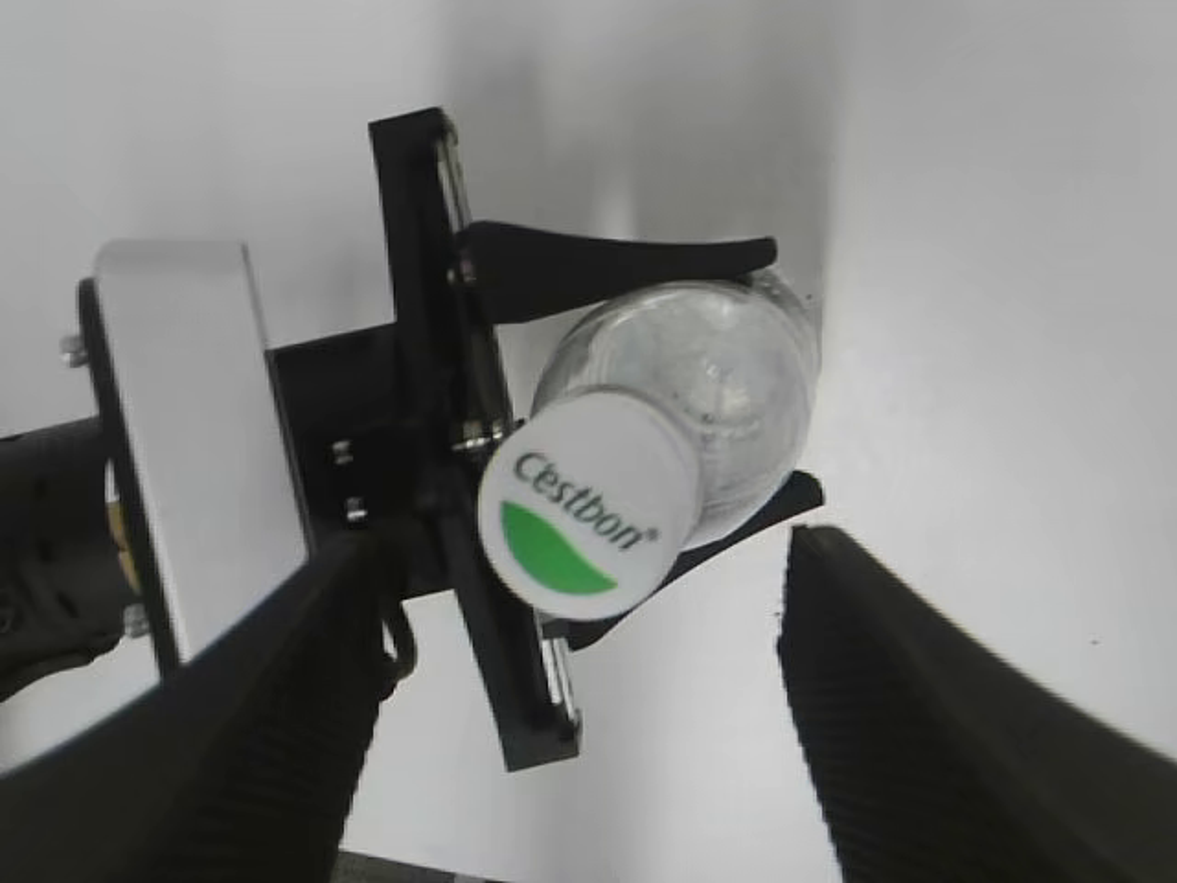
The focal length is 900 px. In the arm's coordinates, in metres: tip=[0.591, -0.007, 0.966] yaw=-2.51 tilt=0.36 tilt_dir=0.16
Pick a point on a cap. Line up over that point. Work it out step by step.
Cap: pixel (583, 519)
Going straight down, the gripper lands at: (610, 557)
Error right in the image ≈ -0.004 m
Error up in the image ≈ 0.005 m
Image right, in the arm's axes = (cos(yaw), sin(yaw)) = (cos(-2.51), sin(-2.51)) = (-0.807, -0.590)
Image up, in the arm's axes = (-sin(yaw), cos(yaw)) = (0.590, -0.807)
Move = error right × image right + error up × image up = -0.004 × (-0.807, -0.590) + 0.005 × (0.590, -0.807) = (0.006, -0.002) m
New position = tip + move = (0.591, -0.007) + (0.006, -0.002) = (0.597, -0.009) m
Distance to move = √(0.006² + (-0.002)²) = 0.006 m
Lined up before the move (within 0.02 m)? 0.006 < 0.02, so yes
